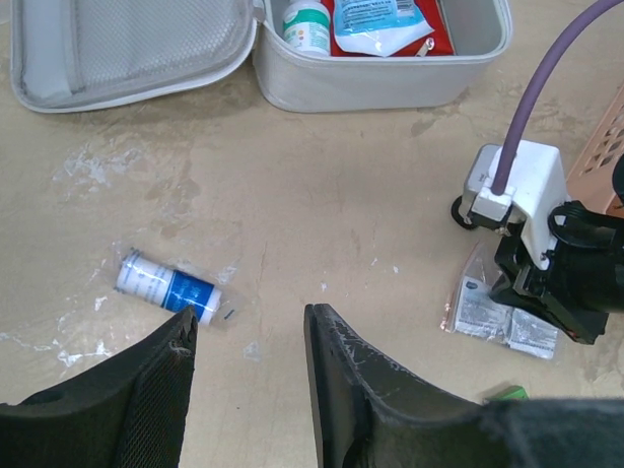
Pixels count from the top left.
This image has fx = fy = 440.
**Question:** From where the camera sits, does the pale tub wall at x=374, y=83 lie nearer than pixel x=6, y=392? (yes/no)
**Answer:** no

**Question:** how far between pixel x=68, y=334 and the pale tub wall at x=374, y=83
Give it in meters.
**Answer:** 0.337 m

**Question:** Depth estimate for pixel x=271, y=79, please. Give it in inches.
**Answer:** 15.4 in

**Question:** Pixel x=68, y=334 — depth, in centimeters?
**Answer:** 33.7 cm

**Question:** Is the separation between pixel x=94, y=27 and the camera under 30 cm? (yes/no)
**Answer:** no

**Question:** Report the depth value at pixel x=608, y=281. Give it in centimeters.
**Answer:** 27.6 cm

